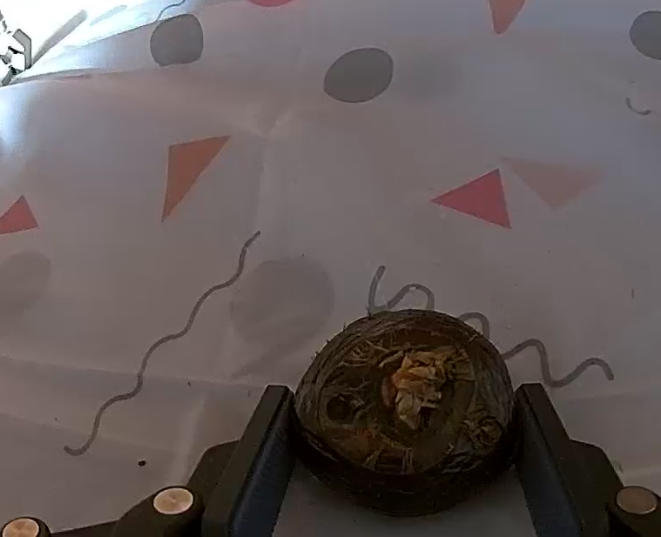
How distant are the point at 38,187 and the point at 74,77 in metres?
0.079

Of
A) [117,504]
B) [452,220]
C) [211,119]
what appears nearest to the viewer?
[117,504]

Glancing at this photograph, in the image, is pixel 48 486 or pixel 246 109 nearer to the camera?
pixel 48 486

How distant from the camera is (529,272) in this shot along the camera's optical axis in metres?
0.142

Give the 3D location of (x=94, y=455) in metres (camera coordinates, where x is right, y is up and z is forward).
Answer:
(-0.064, -0.049, 0.127)

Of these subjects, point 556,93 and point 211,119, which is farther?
point 211,119

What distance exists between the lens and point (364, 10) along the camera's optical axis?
22.3cm

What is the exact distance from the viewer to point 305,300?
0.494ft

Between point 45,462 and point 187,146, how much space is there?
0.427 ft

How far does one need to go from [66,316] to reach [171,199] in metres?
0.057

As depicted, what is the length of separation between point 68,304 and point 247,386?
74mm

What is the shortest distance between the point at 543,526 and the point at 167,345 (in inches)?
4.28

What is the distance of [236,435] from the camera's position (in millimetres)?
126

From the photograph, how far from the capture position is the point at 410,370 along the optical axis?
107 mm

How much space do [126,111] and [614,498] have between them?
0.777 ft

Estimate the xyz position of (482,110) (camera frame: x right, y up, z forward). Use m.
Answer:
(0.056, 0.059, 0.189)

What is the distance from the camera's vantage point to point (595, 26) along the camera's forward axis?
0.656 feet

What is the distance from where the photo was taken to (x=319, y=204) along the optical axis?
174mm

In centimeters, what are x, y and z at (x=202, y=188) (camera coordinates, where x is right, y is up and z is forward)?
(-4.7, 2.8, 18.9)

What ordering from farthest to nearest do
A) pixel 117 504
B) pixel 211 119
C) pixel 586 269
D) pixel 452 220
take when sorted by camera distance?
pixel 211 119, pixel 452 220, pixel 586 269, pixel 117 504

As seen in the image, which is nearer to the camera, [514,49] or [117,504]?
[117,504]

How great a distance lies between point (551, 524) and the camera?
0.257 feet

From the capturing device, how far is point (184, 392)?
0.448ft
